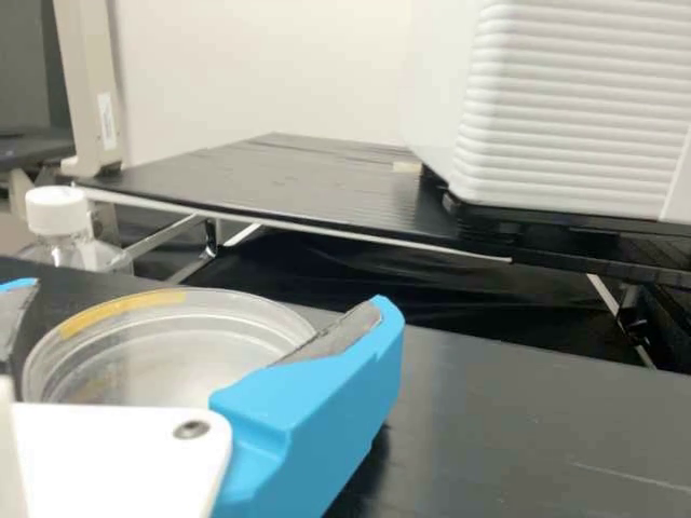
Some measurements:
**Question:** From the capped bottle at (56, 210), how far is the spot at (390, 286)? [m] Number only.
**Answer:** 0.459

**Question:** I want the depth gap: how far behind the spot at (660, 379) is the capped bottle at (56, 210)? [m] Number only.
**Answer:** 0.147

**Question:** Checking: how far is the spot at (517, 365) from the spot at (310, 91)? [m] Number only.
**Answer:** 0.974

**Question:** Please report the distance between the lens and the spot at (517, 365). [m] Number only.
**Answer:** 0.217

